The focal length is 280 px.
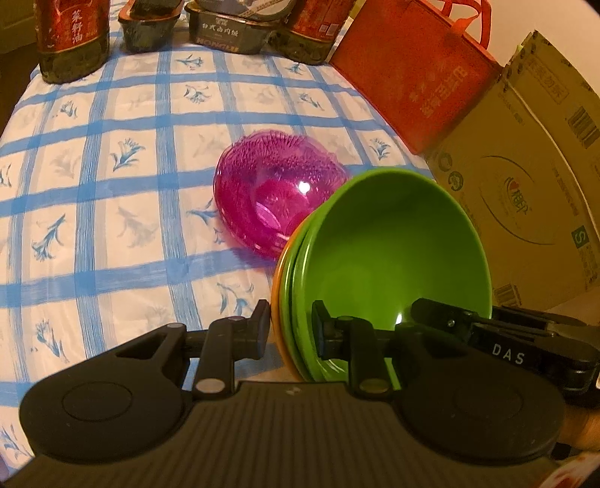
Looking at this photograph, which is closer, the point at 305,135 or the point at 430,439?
the point at 430,439

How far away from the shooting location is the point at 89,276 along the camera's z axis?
254 millimetres

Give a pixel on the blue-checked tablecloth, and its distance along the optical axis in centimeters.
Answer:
(112,210), 29.4 centimeters

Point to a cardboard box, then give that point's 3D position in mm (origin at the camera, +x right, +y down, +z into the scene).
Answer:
(525, 180), at (408, -101, 355)

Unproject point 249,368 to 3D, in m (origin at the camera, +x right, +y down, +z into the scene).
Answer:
(-0.047, 0.141, 0.279)

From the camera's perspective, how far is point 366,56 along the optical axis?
1.740ft

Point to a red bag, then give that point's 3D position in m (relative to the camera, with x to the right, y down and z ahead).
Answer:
(416,67), at (0.255, -0.350, 0.456)

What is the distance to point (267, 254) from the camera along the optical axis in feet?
1.002

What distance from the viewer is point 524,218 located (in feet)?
1.204

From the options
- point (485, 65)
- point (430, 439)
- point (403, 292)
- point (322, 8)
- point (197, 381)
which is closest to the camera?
point (430, 439)

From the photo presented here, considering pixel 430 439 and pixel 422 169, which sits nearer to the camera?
pixel 430 439

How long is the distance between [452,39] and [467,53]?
3.9cm

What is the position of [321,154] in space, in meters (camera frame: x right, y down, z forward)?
(0.041, -0.119, 0.385)

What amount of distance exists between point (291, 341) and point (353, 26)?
687 millimetres

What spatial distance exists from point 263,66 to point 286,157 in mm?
289

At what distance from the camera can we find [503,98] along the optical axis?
0.358 m

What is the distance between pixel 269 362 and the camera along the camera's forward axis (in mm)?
289

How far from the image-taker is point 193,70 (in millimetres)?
441

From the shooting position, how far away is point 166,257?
298 mm

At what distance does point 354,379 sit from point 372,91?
25.83 inches
